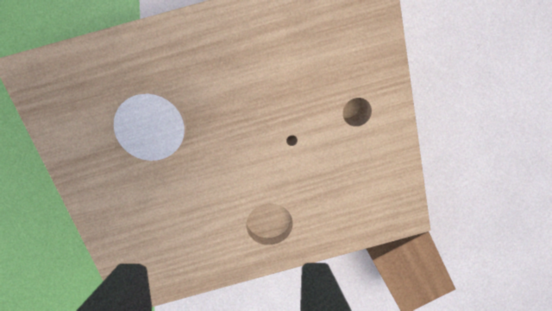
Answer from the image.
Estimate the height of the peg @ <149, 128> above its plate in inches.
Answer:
around 0.3 inches
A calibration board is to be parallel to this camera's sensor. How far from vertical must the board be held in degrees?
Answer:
around 70 degrees
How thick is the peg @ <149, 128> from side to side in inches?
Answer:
around 1.3 inches
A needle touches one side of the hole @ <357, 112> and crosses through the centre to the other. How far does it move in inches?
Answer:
around 0.6 inches
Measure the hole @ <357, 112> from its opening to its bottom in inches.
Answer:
around 0.8 inches
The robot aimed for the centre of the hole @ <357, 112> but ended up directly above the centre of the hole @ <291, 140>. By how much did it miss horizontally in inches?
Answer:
around 1.4 inches
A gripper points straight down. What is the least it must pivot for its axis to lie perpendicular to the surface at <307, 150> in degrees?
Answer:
around 0 degrees
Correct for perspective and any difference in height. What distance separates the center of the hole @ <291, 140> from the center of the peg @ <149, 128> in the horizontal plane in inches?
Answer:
around 2.7 inches
